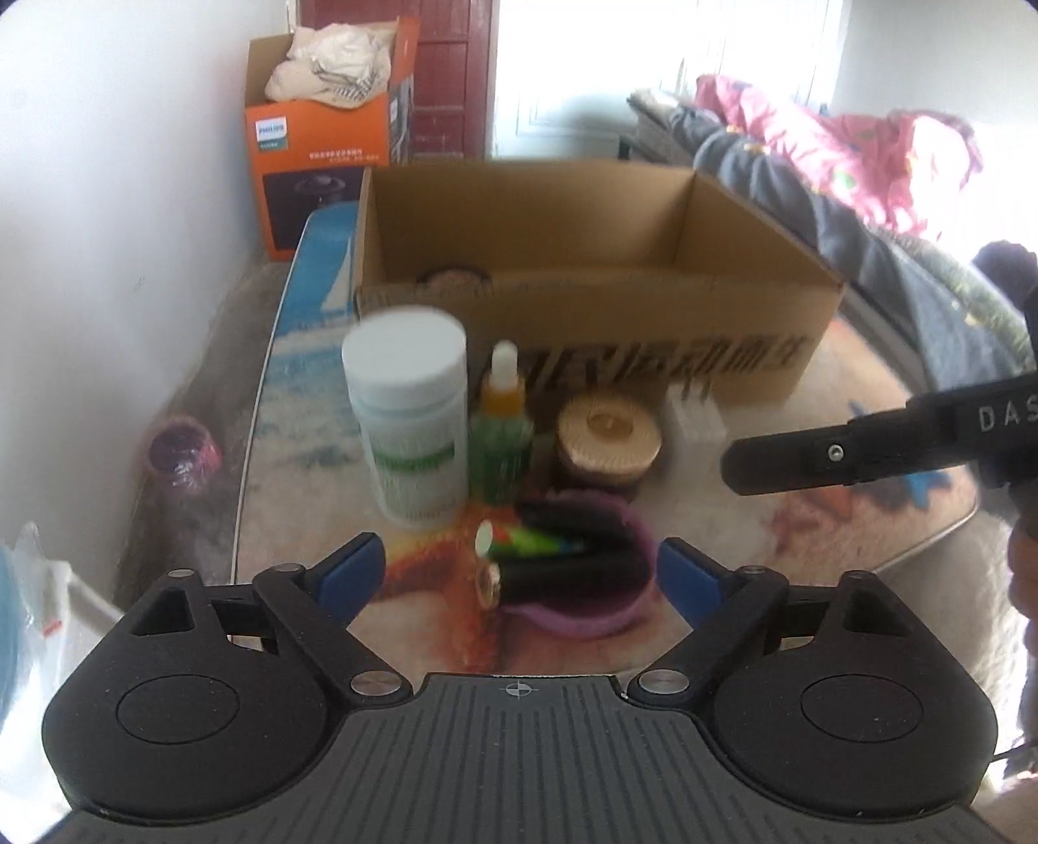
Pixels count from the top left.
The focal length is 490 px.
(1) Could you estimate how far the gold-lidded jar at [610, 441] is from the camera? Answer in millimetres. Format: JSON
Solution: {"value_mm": 245}
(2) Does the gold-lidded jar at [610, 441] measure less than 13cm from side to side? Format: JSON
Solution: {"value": true}
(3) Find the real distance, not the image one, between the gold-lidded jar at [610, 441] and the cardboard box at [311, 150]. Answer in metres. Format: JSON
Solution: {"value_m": 1.276}
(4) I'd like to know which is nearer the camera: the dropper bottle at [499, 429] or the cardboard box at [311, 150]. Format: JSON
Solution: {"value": "dropper bottle"}
